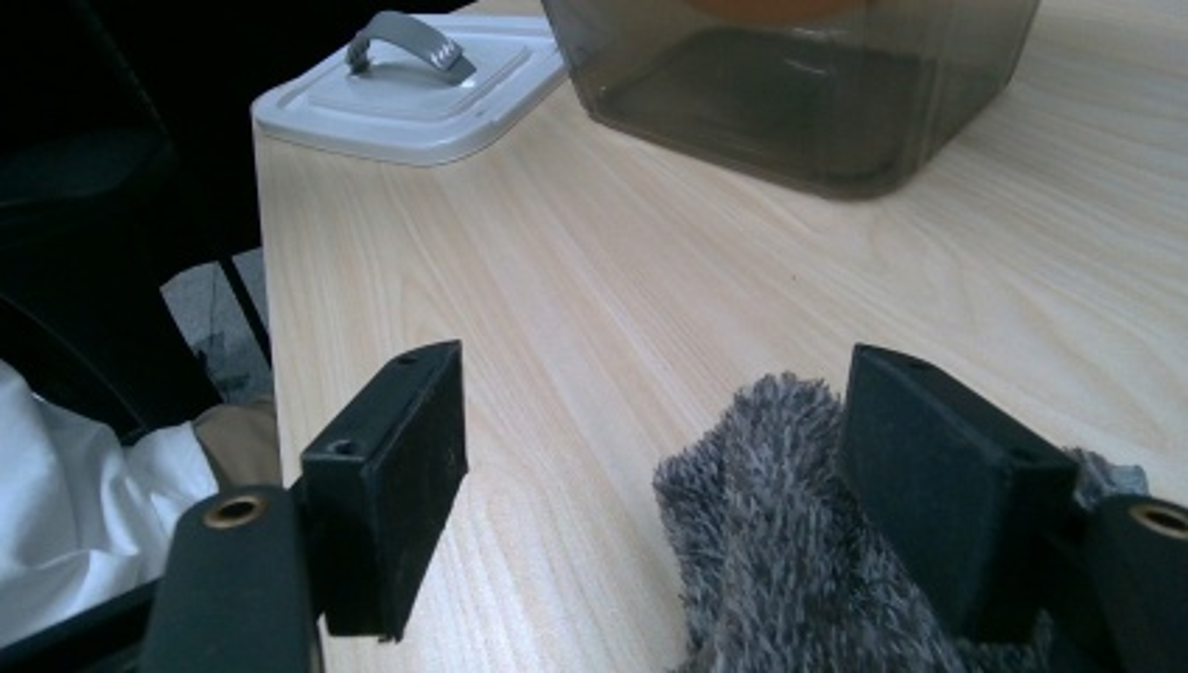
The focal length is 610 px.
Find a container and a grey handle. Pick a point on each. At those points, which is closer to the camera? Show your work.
Container: pixel (813, 91), depth ≈ 23.0 cm
Grey handle: pixel (393, 35), depth ≈ 41.2 cm
Comparison: 23.0 < 41.2
Closer to the camera: container
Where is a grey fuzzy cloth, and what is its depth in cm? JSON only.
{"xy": [802, 595], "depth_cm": 10.9}
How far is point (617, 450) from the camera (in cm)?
20.1
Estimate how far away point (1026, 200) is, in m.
0.23
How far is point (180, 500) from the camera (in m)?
0.33
